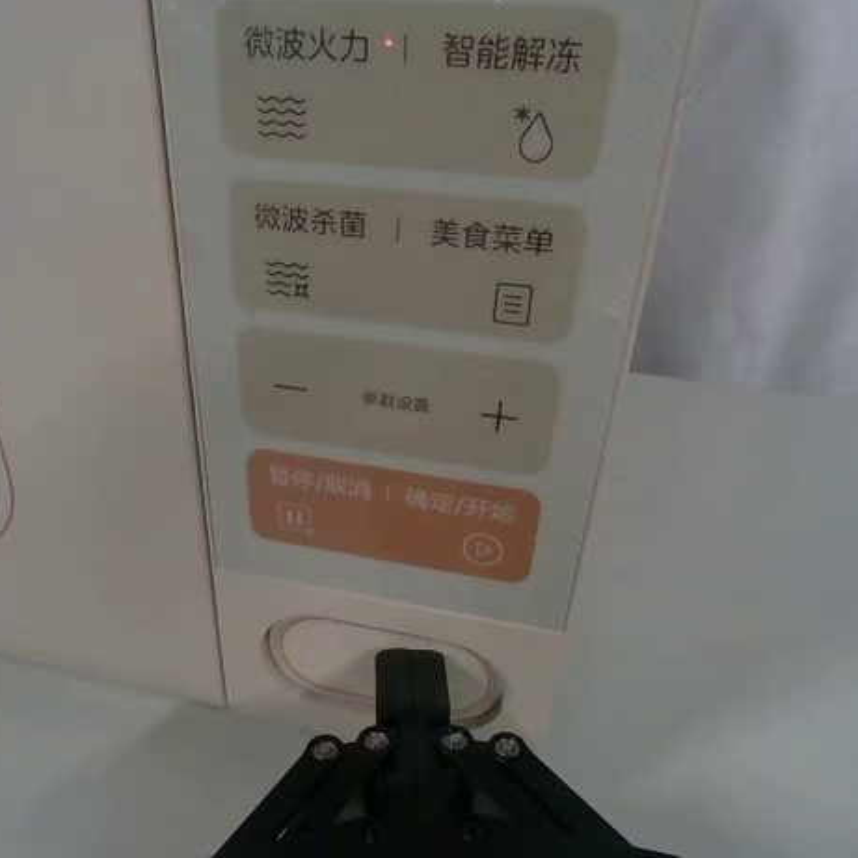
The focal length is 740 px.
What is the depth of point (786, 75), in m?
0.389
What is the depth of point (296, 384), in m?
0.137
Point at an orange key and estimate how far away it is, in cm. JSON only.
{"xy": [393, 512], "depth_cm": 14.7}
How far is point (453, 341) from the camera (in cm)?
12.6
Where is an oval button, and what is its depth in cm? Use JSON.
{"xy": [326, 657], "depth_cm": 17.4}
